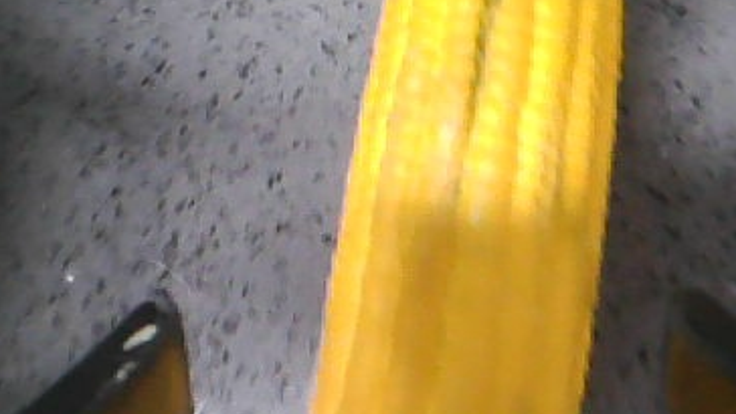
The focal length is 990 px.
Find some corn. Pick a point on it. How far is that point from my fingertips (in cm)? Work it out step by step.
Where the fingertips would meet: at (428, 366), depth: about 11.7 cm
Corn: at (476, 204), depth: about 16.7 cm
Forward = object depth - fingertip depth = 16.7 - 11.7 = 5.0 cm
Right of the fingertips: about 0.8 cm
Down from the fingertips: about -1.4 cm
Distance = sqrt(forward^2 + right^2 + down^2) = sqrt(5.0^2 + 0.8^2 + (-1.4)^2) = 5.3 cm
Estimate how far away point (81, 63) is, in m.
0.230
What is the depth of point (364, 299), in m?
0.169
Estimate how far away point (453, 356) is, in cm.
16.3
